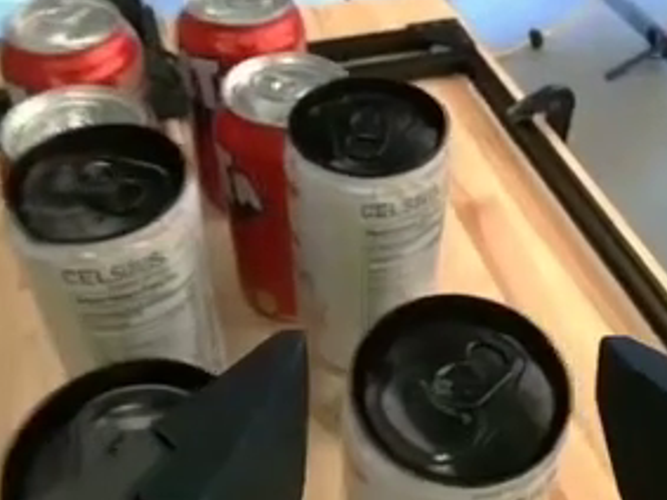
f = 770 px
To grab the black lid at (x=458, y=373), should the gripper move toward the right or left side of the image?
1. right
2. left
1.

To back away from the black lid, should the gripper move toward the right or left side of the image?
1. left
2. right
1.

